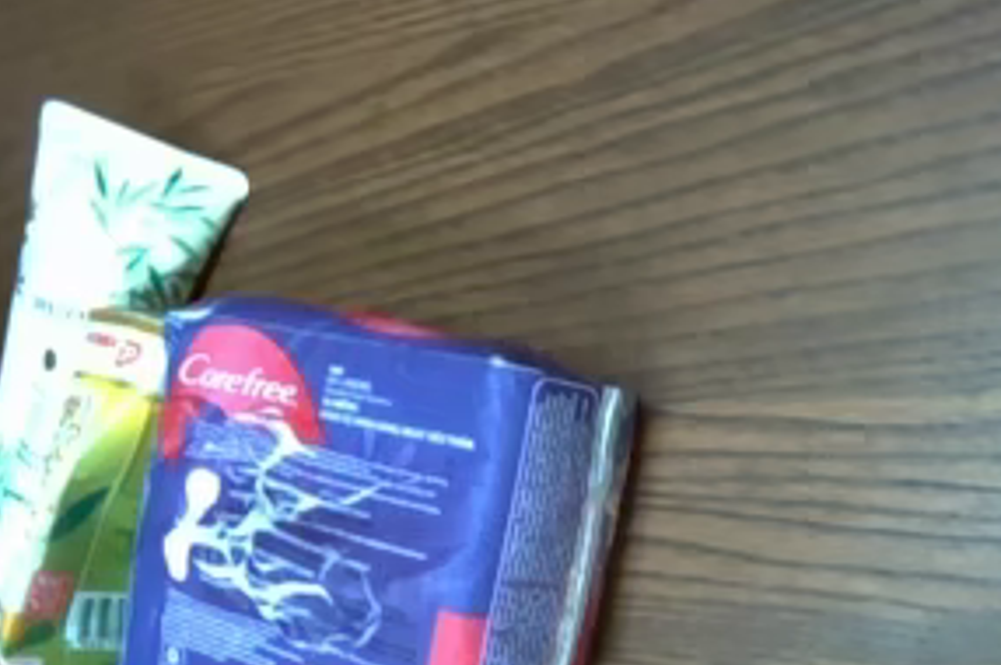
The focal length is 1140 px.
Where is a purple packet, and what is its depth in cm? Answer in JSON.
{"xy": [386, 470], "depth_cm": 28.5}
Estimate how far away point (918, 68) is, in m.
0.287
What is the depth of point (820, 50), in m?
0.301
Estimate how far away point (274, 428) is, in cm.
30.3
